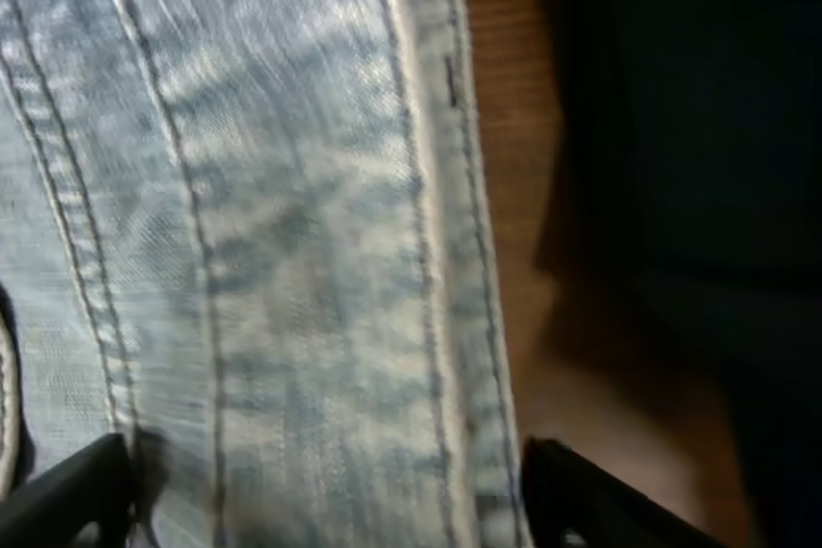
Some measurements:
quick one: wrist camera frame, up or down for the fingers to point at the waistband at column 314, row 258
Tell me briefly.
Up, as the camera sees it.
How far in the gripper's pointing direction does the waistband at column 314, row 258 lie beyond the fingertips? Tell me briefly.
Approximately 11 millimeters.
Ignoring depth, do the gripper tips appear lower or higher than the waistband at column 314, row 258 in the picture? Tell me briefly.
In the picture, the gripper tips appear lower than the waistband at column 314, row 258.
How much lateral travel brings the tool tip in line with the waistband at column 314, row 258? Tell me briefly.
Around 4 millimeters to the left.
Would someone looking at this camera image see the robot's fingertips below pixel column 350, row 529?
No.
